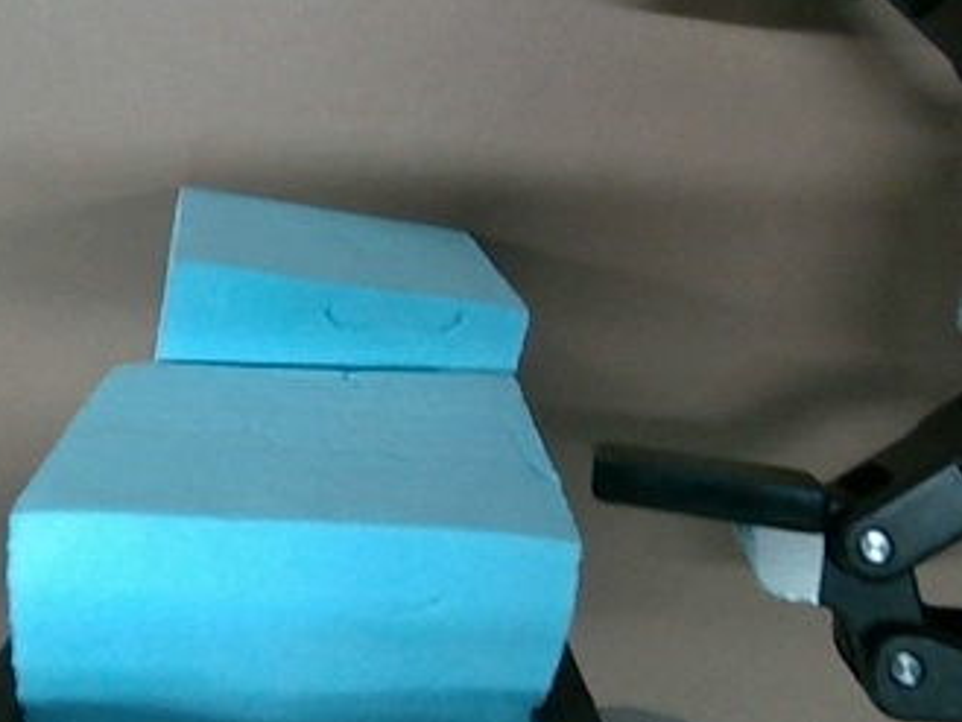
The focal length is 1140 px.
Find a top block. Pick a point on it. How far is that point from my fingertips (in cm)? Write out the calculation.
Where the fingertips would meet: at (294, 645), depth ≈ 16.4 cm
Top block: at (276, 285), depth ≈ 17.8 cm
Ahead = object depth - fingertip depth = 17.8 - 16.4 = 1.4 cm
Right of the fingertips ≈ -0.4 cm
Down from the fingertips ≈ -5.2 cm
Total distance = √(ahead² + right² + down²) = √(1.4² + (-0.4)² + (-5.2)²) = 5.4 cm
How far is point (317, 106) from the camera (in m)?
0.236
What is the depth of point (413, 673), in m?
0.119
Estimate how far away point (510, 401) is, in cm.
16.2
